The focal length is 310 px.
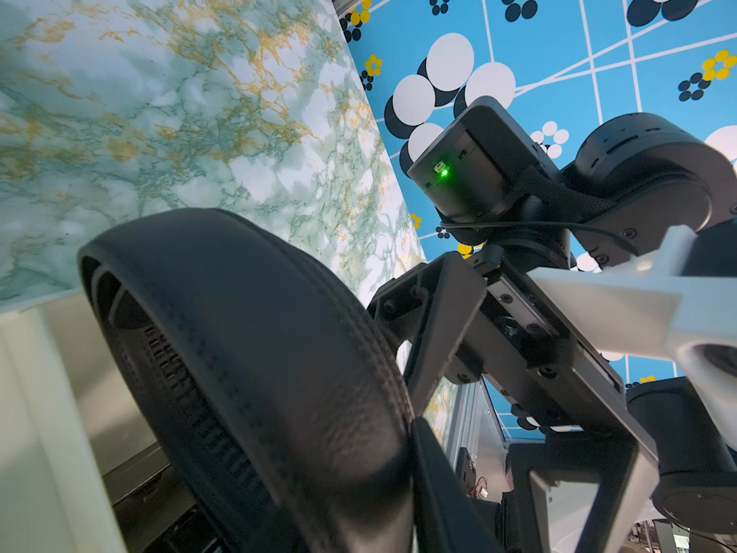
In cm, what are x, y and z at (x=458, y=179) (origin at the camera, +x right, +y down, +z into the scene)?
(5.7, -5.7, 19.4)

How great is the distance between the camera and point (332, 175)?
39.4 cm

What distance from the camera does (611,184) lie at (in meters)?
0.18

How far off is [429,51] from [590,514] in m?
0.56

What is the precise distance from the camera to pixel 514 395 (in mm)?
182

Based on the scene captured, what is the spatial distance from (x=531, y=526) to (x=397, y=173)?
0.53 m

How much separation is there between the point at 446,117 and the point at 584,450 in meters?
0.49

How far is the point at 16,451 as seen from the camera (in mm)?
139

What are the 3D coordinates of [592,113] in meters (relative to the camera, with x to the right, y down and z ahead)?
(0.334, -0.229, 0.453)

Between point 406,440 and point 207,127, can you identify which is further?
point 207,127

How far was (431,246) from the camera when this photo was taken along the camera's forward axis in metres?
0.63

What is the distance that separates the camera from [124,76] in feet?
0.66

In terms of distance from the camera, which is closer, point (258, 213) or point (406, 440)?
point (406, 440)

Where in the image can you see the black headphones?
[272,344]

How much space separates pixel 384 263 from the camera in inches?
18.77

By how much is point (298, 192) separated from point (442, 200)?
0.604ft

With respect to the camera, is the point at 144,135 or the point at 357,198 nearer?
the point at 144,135

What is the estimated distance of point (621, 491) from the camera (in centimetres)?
14.4
